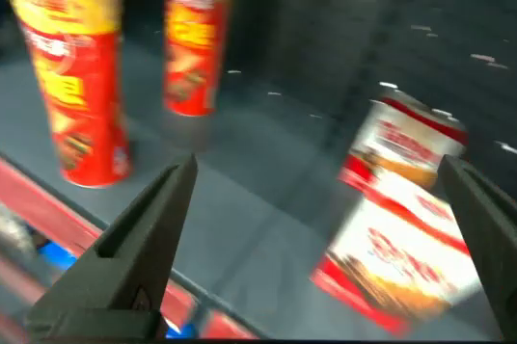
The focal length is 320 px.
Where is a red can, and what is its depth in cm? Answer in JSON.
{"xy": [197, 17], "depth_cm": 37.2}
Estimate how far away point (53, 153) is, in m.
0.34
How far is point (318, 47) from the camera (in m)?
0.45
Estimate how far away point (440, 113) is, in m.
0.43
